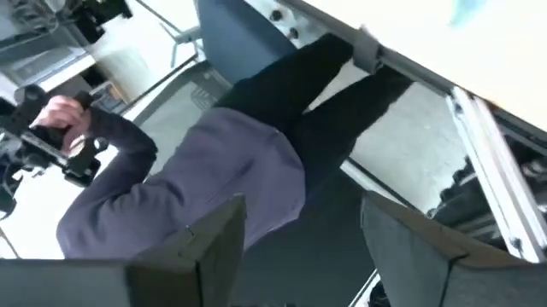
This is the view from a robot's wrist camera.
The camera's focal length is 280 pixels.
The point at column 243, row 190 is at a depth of 56.9 cm.
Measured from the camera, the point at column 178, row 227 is 51.3 cm away.
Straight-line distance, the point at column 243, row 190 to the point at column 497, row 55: 45.5 cm.
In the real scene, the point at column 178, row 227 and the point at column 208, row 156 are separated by 15.0 cm, point to point.
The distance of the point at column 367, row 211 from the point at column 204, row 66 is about 136.0 cm.
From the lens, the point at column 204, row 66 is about 132.9 cm away.
